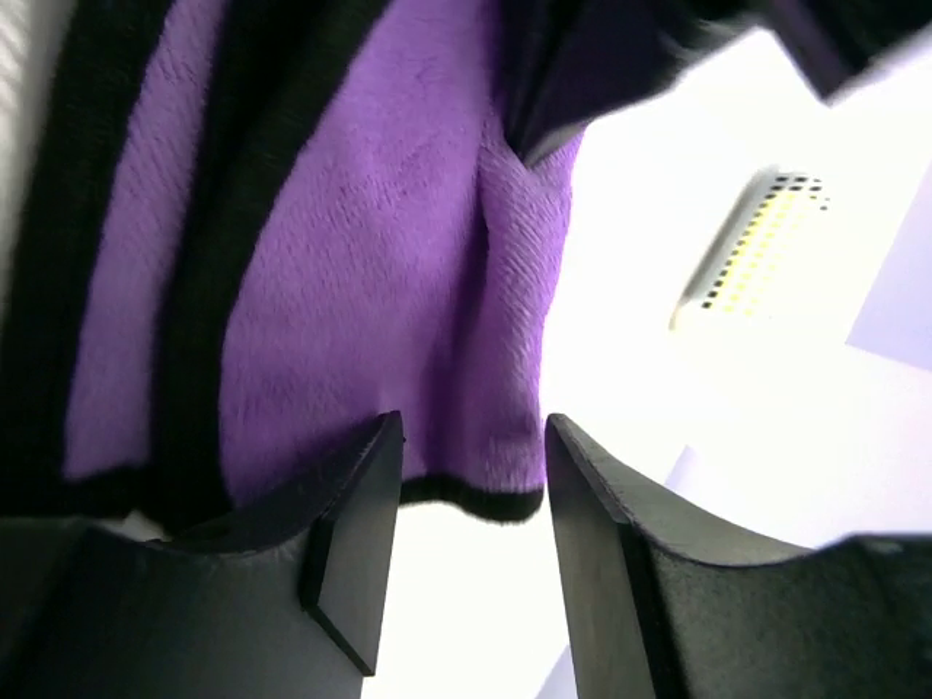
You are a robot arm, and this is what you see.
**How far to go forward till I'm level with the black edging seen at (111, 40)?**
0.6 cm

**what's the side-to-side gap from the fingers to the black edging seen at (111, 40)**
left 5.2 cm

